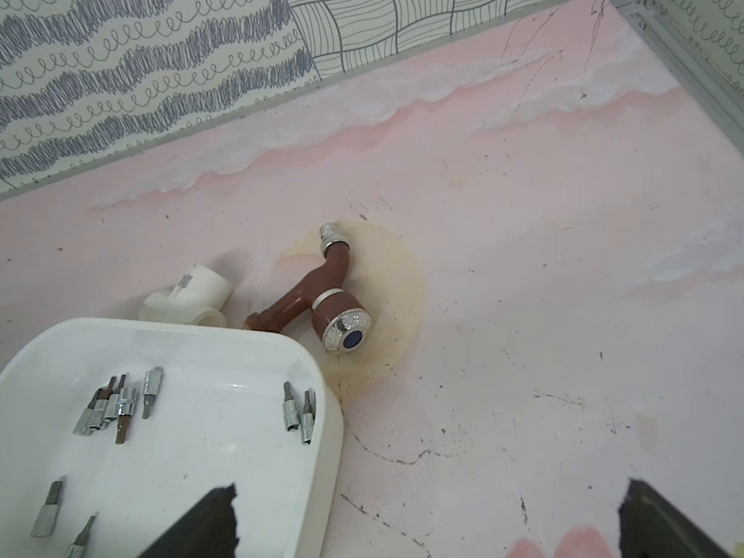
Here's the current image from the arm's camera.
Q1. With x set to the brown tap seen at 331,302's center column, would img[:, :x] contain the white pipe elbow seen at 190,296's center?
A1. Yes

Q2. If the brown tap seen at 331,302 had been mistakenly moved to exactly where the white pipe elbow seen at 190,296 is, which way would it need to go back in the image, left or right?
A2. Right

